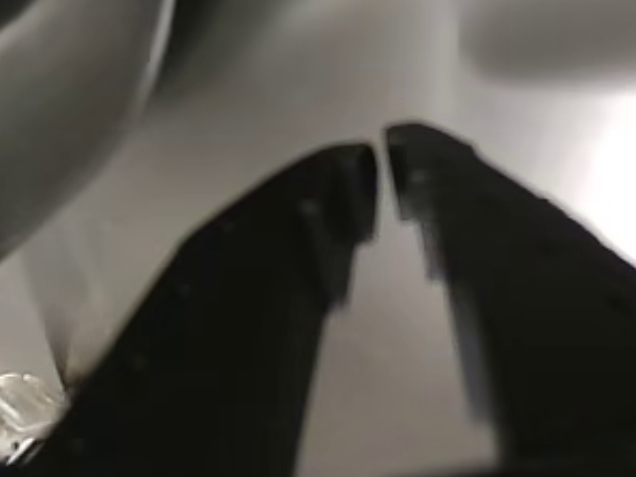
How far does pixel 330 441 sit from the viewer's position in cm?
23.3

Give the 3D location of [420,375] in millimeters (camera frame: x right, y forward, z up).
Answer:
(21, 189, -28)

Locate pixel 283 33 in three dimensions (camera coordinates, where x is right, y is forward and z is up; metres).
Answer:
(-0.006, 0.154, 0.035)

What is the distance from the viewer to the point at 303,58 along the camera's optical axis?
0.15m

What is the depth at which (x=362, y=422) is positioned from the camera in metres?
0.22

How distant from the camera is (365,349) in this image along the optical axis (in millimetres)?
197

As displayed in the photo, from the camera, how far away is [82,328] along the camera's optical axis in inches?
11.52

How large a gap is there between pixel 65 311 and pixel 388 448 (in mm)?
130

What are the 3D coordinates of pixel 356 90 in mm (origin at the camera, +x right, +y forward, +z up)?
(6, 151, 24)

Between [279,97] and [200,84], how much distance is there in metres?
0.02

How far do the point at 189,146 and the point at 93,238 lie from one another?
0.07 meters

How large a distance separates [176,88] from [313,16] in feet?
0.15

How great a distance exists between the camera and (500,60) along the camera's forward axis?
128 millimetres

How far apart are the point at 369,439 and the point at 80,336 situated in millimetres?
123

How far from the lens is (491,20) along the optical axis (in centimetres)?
12.5

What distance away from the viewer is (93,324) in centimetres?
28.5

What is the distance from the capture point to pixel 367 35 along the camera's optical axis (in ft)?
0.46
